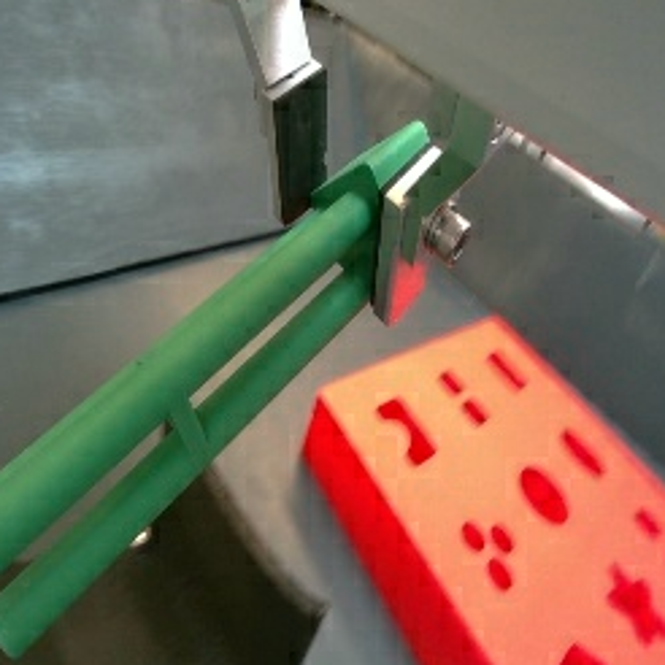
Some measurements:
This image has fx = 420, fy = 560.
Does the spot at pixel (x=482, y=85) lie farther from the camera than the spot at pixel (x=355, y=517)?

No.

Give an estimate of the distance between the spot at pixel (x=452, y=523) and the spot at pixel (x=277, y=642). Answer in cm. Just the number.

11.5

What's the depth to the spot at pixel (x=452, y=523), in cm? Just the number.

25.3

